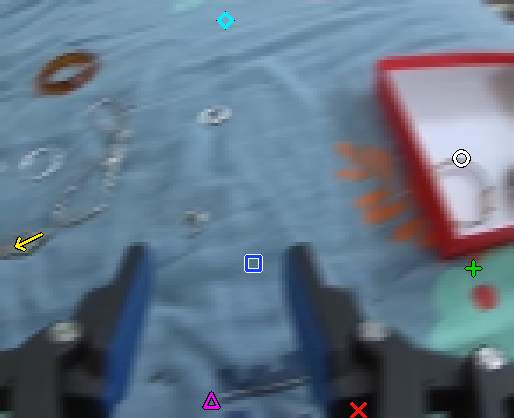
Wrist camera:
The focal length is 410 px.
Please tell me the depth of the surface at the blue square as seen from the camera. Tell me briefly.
Around 11.7 inches.
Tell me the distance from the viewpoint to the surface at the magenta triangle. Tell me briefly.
Close to 9.6 inches.
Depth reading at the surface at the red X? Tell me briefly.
The camera is 2.9 inches from the surface at the red X.
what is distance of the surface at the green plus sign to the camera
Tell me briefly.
Somewhere near 11.2 inches.
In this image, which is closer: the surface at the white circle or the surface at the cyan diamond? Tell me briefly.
The surface at the white circle, I think.
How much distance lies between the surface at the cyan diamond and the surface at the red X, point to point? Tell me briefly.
~20.3 inches
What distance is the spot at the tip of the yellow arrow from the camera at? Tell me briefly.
It's roughly 12.1 inches from the lens.
